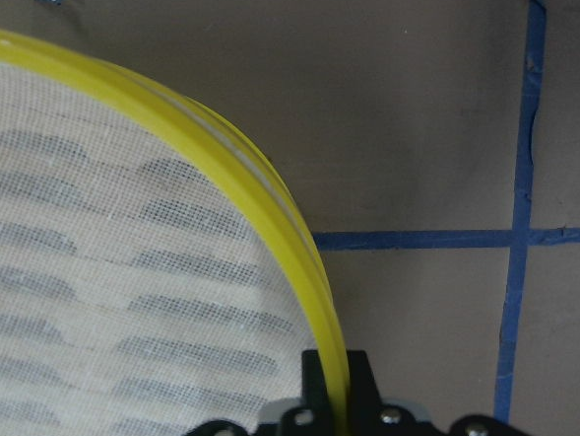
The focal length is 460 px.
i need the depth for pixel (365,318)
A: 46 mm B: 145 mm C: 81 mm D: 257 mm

D: 257 mm

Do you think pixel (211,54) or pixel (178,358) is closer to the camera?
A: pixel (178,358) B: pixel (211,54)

A: pixel (178,358)

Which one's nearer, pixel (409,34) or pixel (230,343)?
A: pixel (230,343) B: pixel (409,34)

A: pixel (230,343)

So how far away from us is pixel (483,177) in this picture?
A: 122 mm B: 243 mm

B: 243 mm

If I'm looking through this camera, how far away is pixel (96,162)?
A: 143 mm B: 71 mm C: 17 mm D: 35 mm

A: 143 mm

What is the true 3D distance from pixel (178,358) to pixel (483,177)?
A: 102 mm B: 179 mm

B: 179 mm

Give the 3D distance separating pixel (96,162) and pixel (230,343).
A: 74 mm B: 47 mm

A: 74 mm

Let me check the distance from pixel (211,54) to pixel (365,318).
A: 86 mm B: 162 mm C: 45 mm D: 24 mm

B: 162 mm

